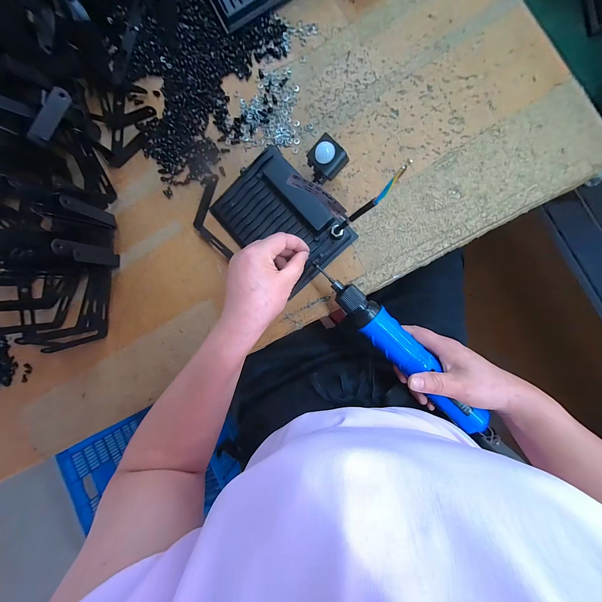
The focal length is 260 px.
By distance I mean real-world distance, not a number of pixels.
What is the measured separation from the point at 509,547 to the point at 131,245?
20.82 inches

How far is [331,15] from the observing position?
0.353 meters

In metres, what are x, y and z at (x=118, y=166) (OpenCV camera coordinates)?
(-0.295, -0.218, 0.413)

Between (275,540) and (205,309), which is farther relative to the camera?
(205,309)

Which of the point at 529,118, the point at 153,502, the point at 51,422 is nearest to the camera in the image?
the point at 153,502

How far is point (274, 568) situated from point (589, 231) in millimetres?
554

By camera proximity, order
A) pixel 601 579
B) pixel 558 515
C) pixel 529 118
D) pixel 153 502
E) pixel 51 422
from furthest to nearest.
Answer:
pixel 51 422 > pixel 529 118 > pixel 153 502 > pixel 558 515 > pixel 601 579

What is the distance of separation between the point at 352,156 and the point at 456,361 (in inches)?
11.44

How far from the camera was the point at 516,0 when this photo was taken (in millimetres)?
314

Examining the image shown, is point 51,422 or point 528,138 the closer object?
point 528,138

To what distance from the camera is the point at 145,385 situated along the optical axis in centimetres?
40.7

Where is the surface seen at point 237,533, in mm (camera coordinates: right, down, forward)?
(-42, 151, 167)

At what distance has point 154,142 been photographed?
39.7 cm

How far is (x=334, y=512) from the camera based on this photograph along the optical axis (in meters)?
0.170

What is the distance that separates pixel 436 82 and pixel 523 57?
98 millimetres

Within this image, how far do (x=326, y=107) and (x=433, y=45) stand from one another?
152 millimetres

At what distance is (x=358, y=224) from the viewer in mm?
351

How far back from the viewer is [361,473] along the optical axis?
19.3cm

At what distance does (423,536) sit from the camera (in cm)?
16.4

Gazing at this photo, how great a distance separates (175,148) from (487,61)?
1.435 feet

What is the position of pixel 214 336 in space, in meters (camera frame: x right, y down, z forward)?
(-0.089, 0.036, 0.261)

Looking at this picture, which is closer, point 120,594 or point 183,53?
point 120,594

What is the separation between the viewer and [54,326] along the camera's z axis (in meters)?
0.426
